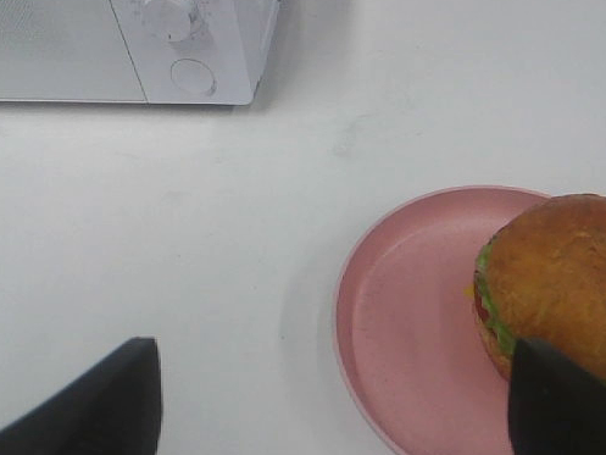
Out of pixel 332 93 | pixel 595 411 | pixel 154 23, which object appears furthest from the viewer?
pixel 332 93

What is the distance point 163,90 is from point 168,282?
17.9cm

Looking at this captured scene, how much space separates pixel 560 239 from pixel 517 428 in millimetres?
210

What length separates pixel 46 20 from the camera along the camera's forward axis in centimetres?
48.4

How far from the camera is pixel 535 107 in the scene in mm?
520

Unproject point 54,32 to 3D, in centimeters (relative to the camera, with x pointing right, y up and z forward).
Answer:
(-19.4, 15.3, 49.3)

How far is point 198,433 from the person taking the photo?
0.366 metres

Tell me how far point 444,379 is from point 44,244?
12.08 inches

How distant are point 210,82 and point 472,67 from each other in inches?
9.53

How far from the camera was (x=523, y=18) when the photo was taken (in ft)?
1.987

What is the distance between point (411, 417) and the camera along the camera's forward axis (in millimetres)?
354

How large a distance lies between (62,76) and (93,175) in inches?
3.53

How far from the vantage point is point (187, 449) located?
36.1 centimetres

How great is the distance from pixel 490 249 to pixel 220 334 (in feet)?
0.601

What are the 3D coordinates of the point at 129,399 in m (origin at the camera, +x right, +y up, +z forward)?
(-0.028, -0.028, 0.102)

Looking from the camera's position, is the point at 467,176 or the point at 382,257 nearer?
the point at 382,257

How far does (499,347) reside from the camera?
0.340 m

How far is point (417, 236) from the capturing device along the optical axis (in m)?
0.430

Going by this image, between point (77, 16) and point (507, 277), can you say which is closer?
point (507, 277)

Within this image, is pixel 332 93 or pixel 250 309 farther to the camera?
pixel 332 93

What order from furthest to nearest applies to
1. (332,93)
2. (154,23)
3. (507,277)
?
(332,93) > (154,23) > (507,277)

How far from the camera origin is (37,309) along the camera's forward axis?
0.434m

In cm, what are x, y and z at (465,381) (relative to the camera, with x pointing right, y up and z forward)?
(9.8, -9.3, 36.7)
